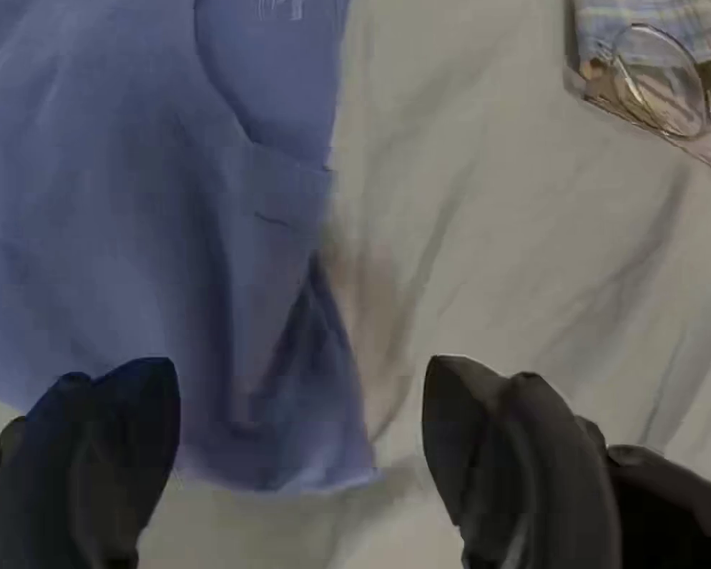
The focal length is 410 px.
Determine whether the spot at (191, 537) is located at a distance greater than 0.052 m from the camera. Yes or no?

Yes

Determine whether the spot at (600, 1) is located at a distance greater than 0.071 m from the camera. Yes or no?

Yes

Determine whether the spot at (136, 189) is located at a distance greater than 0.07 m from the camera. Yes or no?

Yes

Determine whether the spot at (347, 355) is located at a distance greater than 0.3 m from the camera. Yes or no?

No

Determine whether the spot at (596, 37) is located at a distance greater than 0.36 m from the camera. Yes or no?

No

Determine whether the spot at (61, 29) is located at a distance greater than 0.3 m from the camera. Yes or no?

No

